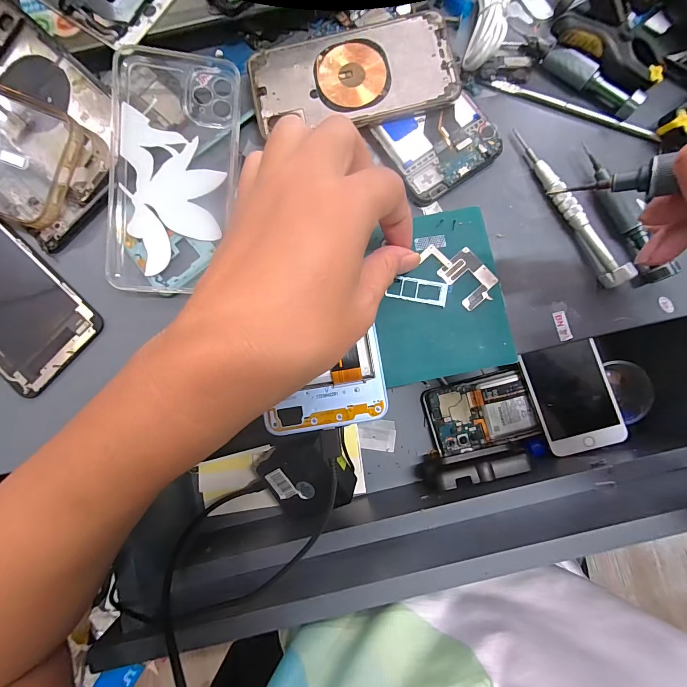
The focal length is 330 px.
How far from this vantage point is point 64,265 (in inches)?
9.25

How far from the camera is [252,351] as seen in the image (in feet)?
0.411

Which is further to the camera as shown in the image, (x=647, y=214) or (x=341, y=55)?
(x=341, y=55)

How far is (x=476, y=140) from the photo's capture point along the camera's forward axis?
0.235 meters

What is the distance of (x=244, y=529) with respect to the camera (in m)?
0.358

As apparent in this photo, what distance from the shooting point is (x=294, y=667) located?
0.757 ft

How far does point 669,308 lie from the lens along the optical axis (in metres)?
0.233

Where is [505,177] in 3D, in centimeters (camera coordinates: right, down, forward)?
(11.8, -12.1, 24.4)

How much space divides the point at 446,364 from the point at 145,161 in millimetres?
245

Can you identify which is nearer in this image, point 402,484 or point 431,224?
point 431,224

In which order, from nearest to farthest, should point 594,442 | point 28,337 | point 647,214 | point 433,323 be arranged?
point 647,214 → point 433,323 → point 28,337 → point 594,442

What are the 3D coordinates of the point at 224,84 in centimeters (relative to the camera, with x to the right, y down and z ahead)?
(-8.5, -18.5, 23.4)

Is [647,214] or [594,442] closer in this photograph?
[647,214]

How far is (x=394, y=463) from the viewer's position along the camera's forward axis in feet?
1.259

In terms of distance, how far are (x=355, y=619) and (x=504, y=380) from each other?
265mm

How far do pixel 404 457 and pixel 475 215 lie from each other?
0.270 meters

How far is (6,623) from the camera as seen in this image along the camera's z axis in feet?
0.492

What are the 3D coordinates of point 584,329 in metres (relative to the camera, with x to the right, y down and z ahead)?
(0.163, -0.009, 0.230)

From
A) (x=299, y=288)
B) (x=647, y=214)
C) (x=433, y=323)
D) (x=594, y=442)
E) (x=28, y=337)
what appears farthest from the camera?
(x=594, y=442)

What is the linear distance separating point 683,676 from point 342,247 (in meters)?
0.319

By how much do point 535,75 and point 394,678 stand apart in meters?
0.437

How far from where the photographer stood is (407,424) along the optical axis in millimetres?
390

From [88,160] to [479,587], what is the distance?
0.450m
